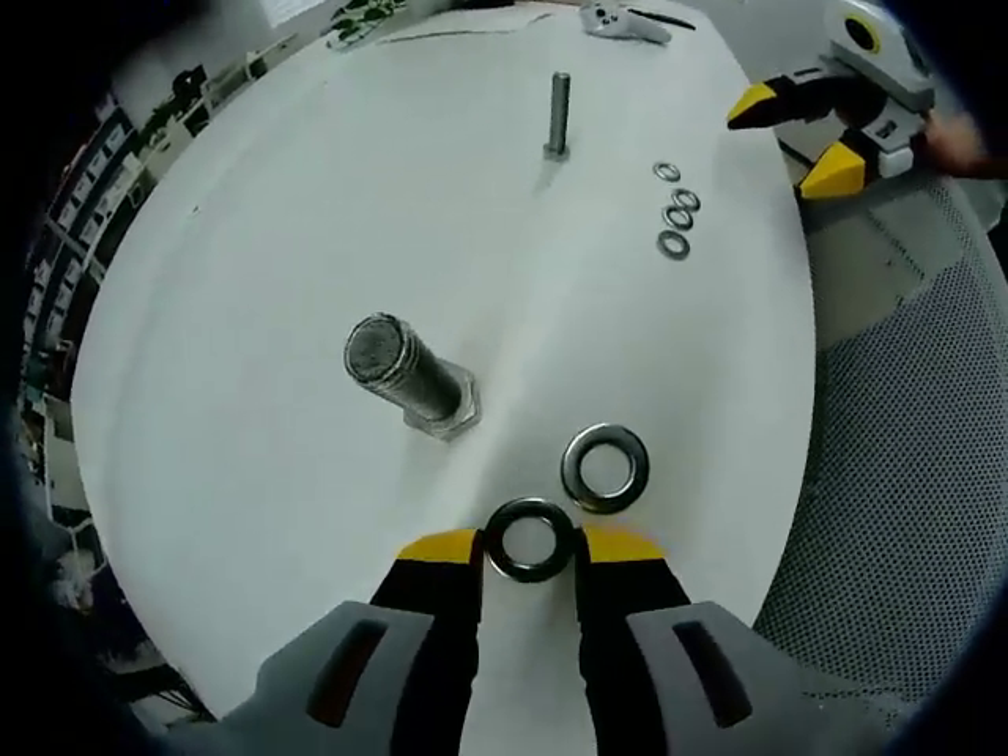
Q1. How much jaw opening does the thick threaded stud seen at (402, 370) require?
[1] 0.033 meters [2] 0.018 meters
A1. 2

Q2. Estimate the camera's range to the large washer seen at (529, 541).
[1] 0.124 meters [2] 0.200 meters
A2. 1

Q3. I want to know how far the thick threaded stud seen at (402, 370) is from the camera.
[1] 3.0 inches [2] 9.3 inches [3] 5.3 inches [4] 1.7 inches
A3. 1

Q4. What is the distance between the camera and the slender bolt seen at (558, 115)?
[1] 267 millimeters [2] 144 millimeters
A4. 2

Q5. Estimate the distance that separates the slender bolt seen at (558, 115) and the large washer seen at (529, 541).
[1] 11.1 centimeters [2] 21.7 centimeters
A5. 2

